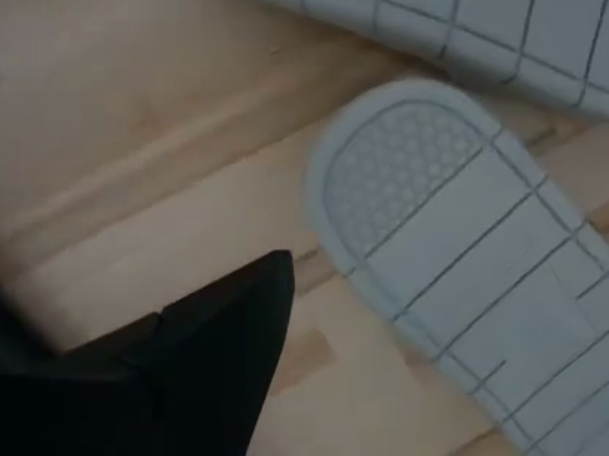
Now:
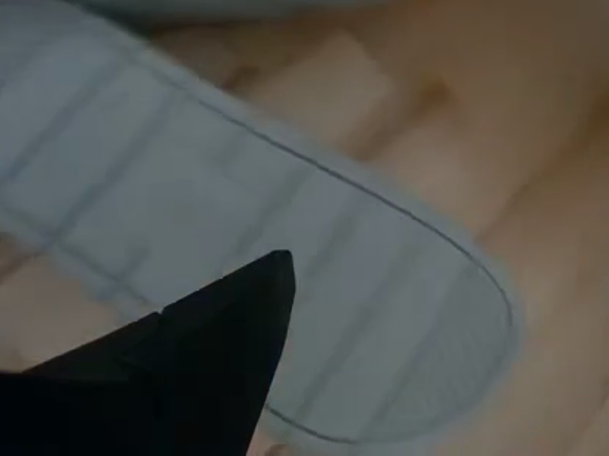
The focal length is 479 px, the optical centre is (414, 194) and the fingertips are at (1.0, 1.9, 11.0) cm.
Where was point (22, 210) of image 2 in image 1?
[426, 324]
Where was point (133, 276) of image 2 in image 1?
[491, 378]
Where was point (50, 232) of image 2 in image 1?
[444, 344]
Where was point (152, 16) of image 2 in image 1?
[504, 91]
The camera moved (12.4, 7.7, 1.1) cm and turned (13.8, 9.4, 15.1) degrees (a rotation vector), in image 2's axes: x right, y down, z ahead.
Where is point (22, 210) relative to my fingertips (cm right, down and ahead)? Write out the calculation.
In image 1: (426, 324)
Lens distortion: small
With the camera's turn undone = (426, 324) rotated by (-13.8, -9.4, -15.1) degrees = (398, 461)
Disparity in x = 398 - 22 = 376 px
Pixels from centre = 398 - 414 = -16 px
Depth = (focal length × move right - pixels from centre × move ahead) / disparity = (479 × 12.4 - (-16) × 1.1) / 376 = (5939.6 - (-17.6)) / 376 = 5957.2 / 376 = 15.8 cm
Right of the camera ≈ -13.1 cm
Down from the camera ≈ 0.5 cm
From the fingertips = (right, down, depth) - fingertips = (-13.1, 0.5, 15.8) - (1.0, 1.9, 11.0) = (-14.1, -1.4, 4.8) cm
Is that point where the fingertips would close? no
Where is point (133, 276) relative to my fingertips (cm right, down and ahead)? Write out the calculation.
In image 1: (491, 378)
Lens distortion: small
With the camera's turn undone = (491, 378) rotated by (-13.8, -9.4, -15.1) degrees = (483, 499)
Disparity in x = 483 - 133 = 350 px
Pixels from centre = 483 - 414 = 69 px
Depth = (focal length × move right - pixels from centre × move ahead) / disparity = (479 × 12.4 - 69 × 1.1) / 350 = (5939.6 - 75.9) / 350 = 5863.7 / 350 = 16.8 cm
Right of the camera = (x - centre x) × depth / focal length = (133 - 414) × 16.8 / 479 = -9.9 cm
Down from the camera = (y - centre y) × depth / focal length = (276 - 194) × 16.8 / 479 = 2.9 cm
From the fingertips = (right, down, depth) - fingertips = (-9.9, 2.9, 16.8) - (1.0, 1.9, 11.0) = (-10.9, 1.0, 5.8) cm
Is that point where the fingertips would close? no
